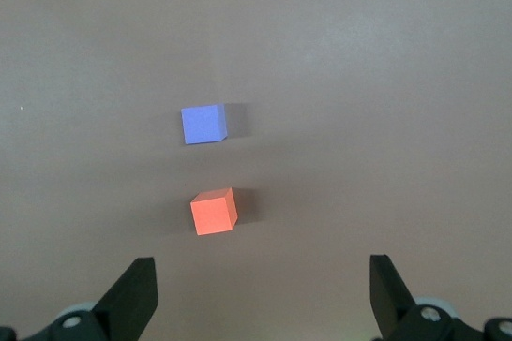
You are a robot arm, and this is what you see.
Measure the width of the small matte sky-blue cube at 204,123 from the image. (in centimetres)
approximately 7.1 centimetres

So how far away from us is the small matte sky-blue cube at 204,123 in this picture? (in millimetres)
approximately 602 millimetres

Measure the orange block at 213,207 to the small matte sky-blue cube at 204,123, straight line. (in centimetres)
approximately 14.6 centimetres

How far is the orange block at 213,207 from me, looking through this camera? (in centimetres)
approximately 62.2 centimetres

